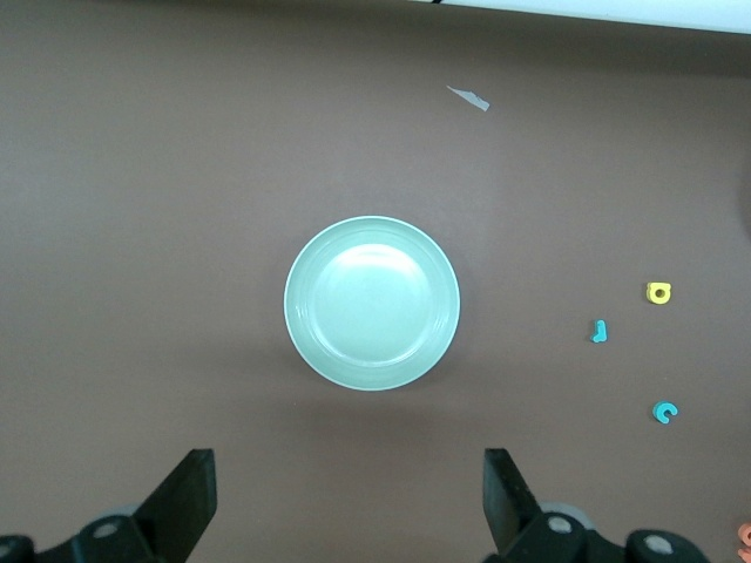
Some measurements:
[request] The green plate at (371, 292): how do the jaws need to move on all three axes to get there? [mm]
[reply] The fingertips need to go 1 millimeter to the right, 23 millimeters up and 369 millimeters forward.
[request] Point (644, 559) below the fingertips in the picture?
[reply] Yes.
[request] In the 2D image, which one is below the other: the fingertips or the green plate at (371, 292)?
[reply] In the 2D image, the fingertips are below the green plate at (371, 292).
